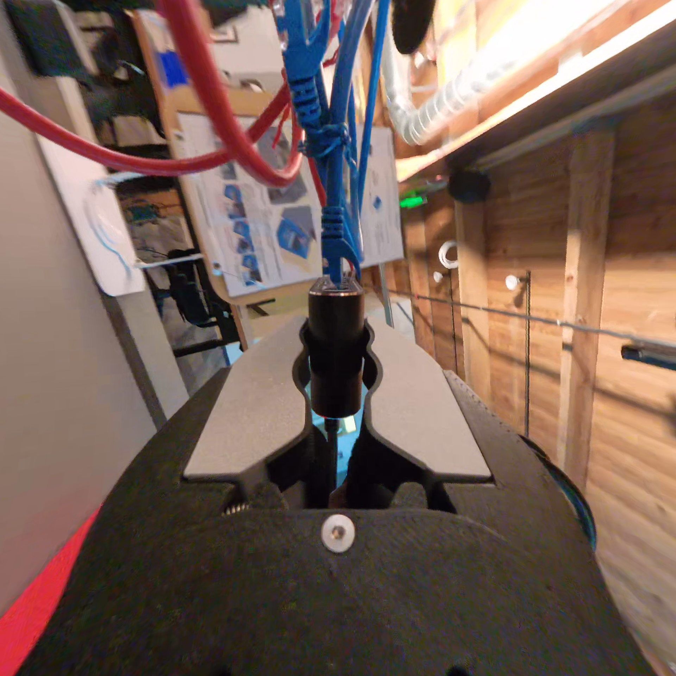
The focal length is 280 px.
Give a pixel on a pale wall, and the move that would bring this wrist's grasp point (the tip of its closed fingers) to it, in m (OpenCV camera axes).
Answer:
(55, 329), offset (-0.309, -0.001, 0.165)

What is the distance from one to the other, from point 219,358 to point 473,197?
151.74 inches

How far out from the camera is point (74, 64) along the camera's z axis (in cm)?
40.3

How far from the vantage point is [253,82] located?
10.677 feet

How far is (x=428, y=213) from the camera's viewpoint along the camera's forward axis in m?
4.121

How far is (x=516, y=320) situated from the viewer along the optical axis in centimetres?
310.0

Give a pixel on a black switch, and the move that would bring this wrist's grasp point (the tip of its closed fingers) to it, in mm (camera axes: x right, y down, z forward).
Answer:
(336,351), offset (-1, 13, -33)

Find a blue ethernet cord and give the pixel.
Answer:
(335, 234)

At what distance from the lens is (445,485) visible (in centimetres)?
6.2

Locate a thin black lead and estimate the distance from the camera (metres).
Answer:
(331,450), 0.130 metres

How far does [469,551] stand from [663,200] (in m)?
2.826

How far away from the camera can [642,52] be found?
3.573 ft

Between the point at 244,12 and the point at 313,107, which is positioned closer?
the point at 313,107

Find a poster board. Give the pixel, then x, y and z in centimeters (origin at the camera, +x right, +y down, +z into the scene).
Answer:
[263,219], at (-13.4, -21.3, 51.0)

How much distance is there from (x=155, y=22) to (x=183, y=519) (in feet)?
7.490

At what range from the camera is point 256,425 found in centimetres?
7.4

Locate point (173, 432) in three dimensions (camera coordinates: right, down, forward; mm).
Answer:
(-42, 24, 72)

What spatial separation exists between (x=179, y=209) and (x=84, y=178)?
231.5 centimetres

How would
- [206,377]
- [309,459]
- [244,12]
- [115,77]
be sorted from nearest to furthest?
[309,459] → [244,12] → [115,77] → [206,377]

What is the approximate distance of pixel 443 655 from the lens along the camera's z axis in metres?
0.038

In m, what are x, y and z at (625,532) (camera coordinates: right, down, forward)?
(2.588, 1.746, 2.550)
